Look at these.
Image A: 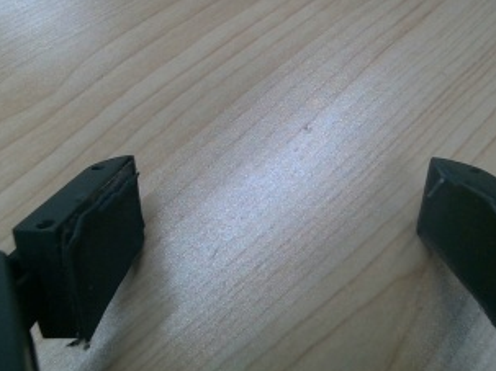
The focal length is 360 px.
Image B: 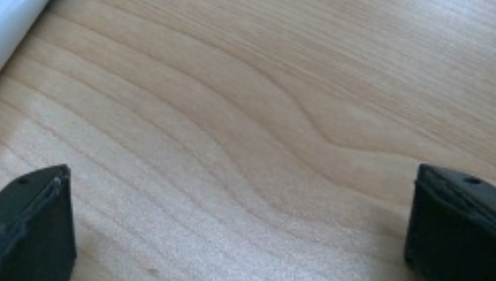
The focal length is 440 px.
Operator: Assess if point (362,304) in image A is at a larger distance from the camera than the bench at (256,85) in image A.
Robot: no
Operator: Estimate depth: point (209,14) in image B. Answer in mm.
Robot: ~144 millimeters
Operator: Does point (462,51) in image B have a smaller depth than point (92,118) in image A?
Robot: no
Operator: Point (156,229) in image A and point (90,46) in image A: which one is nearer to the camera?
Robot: point (156,229) in image A
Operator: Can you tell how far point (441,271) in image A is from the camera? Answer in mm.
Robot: ~99 millimeters
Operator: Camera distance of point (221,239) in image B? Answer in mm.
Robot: ~104 millimeters
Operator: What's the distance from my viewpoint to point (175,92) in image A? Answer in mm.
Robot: ~125 millimeters
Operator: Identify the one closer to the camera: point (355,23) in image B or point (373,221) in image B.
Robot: point (373,221) in image B
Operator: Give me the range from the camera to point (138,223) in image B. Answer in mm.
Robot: ~105 millimeters
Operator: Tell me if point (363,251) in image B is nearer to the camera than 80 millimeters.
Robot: no
